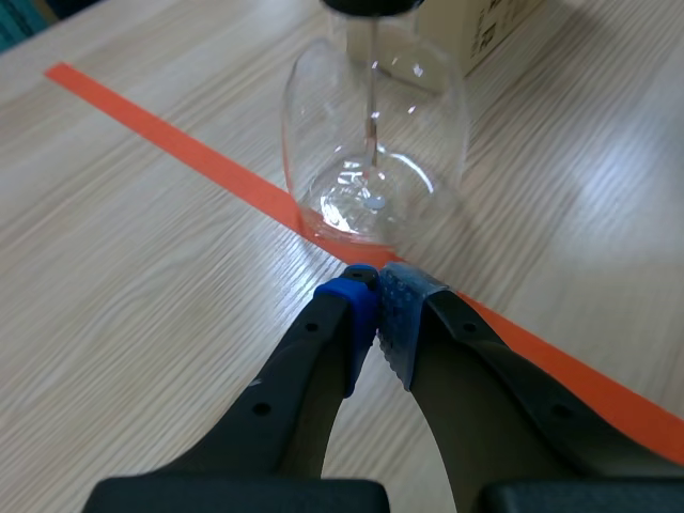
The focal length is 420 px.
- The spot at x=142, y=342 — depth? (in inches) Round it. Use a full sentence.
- The range from the camera to the spot at x=142, y=342 is 8in.
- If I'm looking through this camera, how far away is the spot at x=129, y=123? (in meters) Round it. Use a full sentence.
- In camera coordinates, the spot at x=129, y=123 has a depth of 0.30m.
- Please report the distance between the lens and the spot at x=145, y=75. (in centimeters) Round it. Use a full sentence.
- Seen from the camera, the spot at x=145, y=75 lies at a depth of 33cm.
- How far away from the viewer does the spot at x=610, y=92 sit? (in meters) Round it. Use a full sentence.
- Measured from the camera, the spot at x=610, y=92 is 0.28m away.
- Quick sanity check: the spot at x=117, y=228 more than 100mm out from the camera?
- Yes
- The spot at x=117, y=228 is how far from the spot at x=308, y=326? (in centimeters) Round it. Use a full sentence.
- In the real scene, the spot at x=308, y=326 and the spot at x=117, y=228 are separated by 21cm, point to point.
